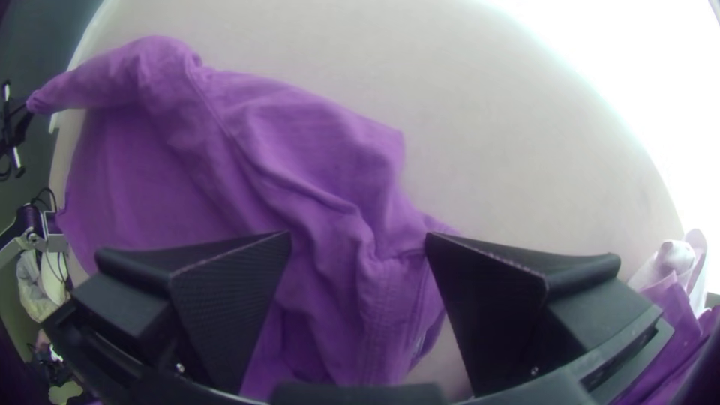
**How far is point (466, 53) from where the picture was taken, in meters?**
0.154

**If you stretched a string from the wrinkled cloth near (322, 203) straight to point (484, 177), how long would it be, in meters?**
0.098

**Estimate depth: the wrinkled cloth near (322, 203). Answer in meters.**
0.128

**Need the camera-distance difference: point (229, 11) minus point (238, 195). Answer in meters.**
0.058

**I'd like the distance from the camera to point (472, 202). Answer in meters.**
0.145

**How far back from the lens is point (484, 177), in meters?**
0.146

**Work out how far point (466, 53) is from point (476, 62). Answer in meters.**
0.010

